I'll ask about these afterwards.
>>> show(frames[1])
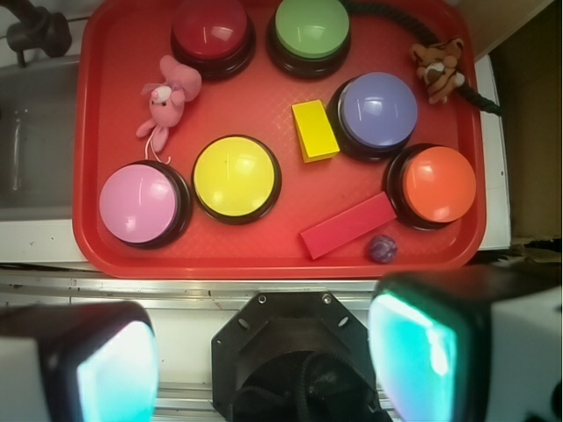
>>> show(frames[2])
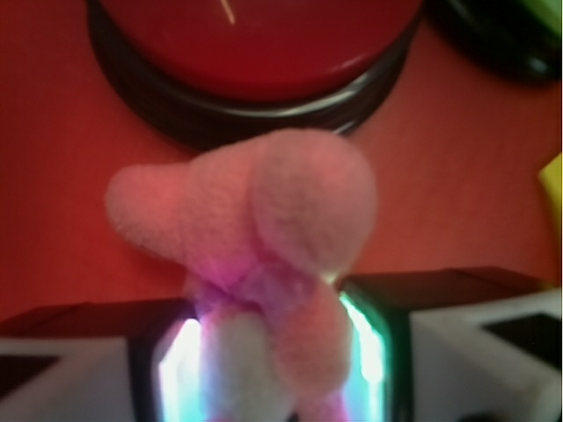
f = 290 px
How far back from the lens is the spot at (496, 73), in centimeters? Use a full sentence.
Along the camera's viewing axis, the spot at (496, 73) is 10.6 cm out.
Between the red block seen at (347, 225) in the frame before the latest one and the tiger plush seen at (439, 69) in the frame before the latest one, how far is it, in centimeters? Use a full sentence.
The real-world distance between the tiger plush seen at (439, 69) in the frame before the latest one and the red block seen at (347, 225) in the frame before the latest one is approximately 19.3 cm.
